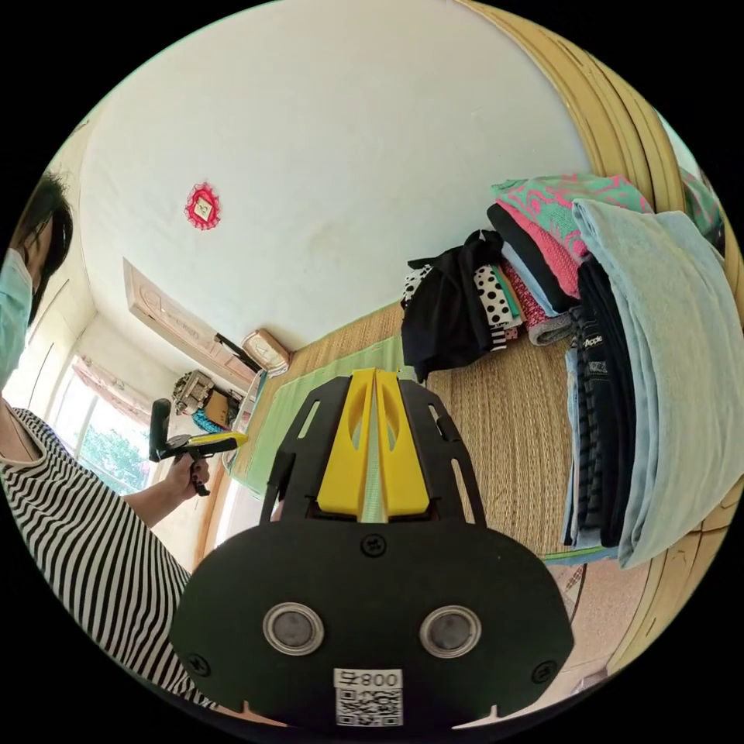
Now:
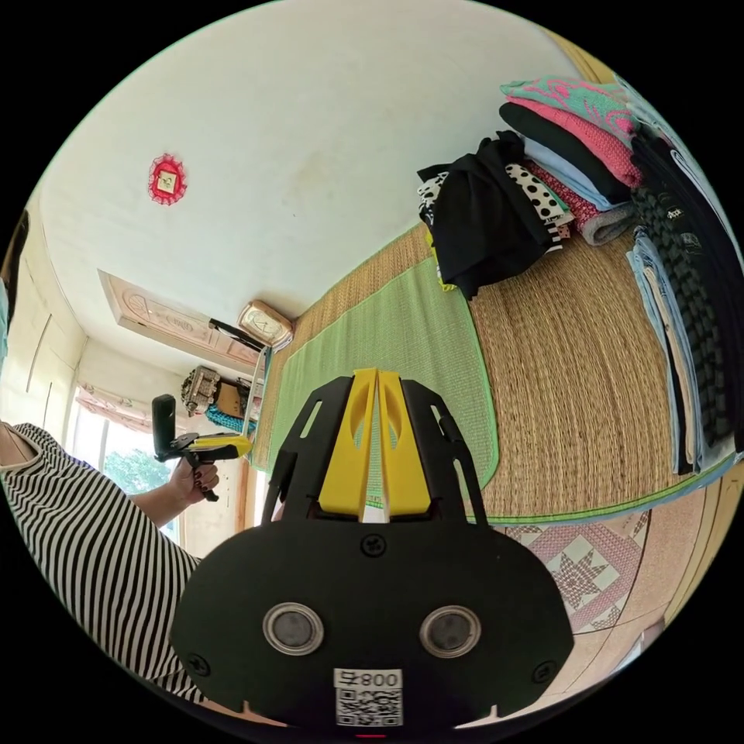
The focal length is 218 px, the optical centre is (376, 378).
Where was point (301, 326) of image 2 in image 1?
[297, 360]
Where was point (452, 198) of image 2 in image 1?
[422, 300]
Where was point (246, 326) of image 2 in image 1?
[248, 348]
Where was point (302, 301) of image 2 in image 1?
[302, 339]
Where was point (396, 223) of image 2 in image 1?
[390, 293]
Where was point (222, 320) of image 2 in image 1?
[227, 337]
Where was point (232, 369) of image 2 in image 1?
[227, 380]
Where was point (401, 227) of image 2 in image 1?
[394, 296]
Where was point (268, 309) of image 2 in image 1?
[271, 339]
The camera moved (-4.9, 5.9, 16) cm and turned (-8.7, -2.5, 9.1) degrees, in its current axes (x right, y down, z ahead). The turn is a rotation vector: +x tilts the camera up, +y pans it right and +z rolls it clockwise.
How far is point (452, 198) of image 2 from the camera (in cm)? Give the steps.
Match in image 1: (422, 300)
Lens distortion: too large to triangulate
Depth by eye ≈ 34.2 cm
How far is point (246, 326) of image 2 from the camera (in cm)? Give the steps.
Match in image 1: (248, 348)
Lens distortion: too large to triangulate
Depth by eye ≈ 131.2 cm
